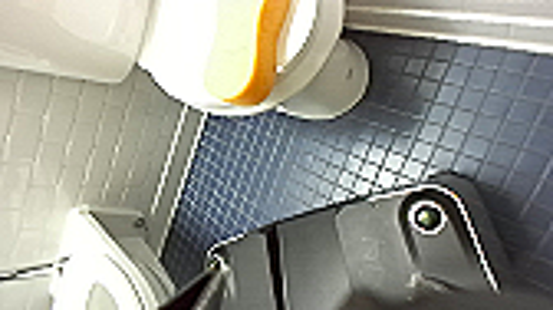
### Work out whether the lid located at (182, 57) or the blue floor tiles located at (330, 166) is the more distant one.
The blue floor tiles.

